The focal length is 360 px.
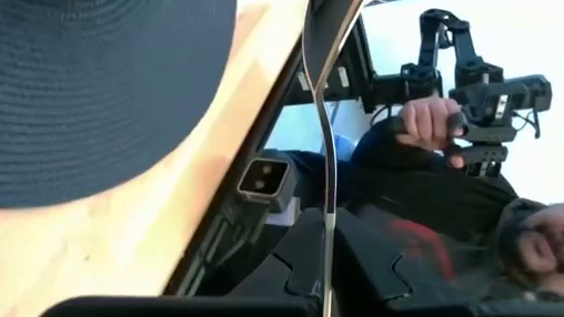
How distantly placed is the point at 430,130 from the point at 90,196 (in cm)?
53.5

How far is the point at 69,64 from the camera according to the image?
198 mm

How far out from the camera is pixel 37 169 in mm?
182

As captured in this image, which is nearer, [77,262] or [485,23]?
[77,262]

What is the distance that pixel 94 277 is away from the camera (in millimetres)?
211

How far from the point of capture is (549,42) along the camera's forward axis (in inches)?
86.39

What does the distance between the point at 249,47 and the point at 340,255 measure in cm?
33.2

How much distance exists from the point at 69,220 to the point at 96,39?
0.107 metres

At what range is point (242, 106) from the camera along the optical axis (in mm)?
362

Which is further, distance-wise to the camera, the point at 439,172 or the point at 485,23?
the point at 485,23

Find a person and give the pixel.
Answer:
(543,239)

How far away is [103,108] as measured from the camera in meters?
0.216

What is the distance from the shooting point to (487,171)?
596 mm

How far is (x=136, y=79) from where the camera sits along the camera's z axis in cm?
23.9

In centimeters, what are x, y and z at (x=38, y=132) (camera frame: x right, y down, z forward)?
(-12.5, -1.3, 18.2)

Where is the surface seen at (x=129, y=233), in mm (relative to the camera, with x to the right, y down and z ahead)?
(-100, 49, 234)

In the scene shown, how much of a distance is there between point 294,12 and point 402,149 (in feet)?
1.001
